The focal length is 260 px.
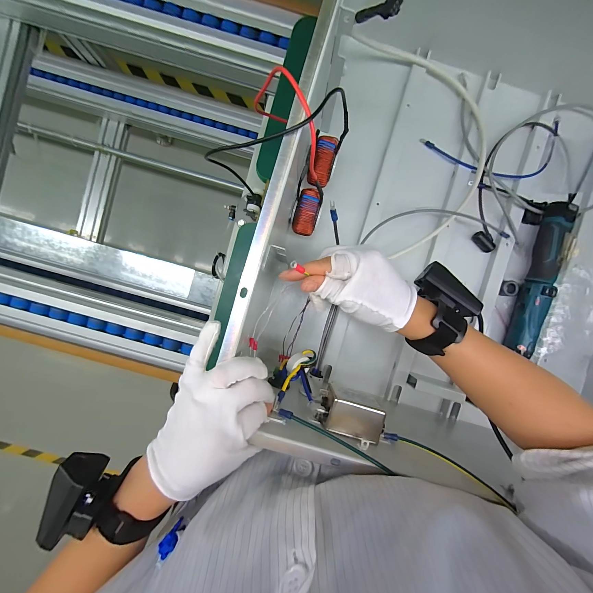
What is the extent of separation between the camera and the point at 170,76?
4.345 ft

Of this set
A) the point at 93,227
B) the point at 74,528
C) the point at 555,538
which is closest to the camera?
the point at 555,538

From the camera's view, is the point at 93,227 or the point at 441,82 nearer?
the point at 441,82

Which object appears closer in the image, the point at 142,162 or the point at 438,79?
the point at 438,79

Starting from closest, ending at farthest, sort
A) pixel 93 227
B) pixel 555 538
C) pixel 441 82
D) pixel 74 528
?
pixel 555 538, pixel 74 528, pixel 441 82, pixel 93 227

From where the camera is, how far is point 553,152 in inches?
18.54

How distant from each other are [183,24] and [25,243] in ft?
2.92

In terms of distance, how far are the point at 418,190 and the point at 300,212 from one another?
0.783ft

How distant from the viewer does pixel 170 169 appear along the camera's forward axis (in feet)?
3.88

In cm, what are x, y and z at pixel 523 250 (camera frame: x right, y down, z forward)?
(41.4, -8.4, 47.7)

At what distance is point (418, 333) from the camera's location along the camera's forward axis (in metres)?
0.27

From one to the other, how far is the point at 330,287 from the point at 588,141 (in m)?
0.64

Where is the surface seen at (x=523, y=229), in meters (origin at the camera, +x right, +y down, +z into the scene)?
(0.424, -0.126, 0.490)

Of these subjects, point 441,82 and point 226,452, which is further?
point 441,82

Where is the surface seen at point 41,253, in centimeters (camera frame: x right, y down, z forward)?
(-89.5, -15.0, 92.0)

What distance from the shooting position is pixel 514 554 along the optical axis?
17.6 cm

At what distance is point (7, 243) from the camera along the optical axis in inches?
35.24

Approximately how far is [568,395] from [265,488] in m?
0.29

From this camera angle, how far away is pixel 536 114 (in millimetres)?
471

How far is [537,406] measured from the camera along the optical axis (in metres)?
0.24

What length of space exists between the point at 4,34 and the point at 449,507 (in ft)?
3.79

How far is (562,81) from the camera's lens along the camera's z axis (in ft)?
2.16

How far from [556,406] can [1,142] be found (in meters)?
1.12
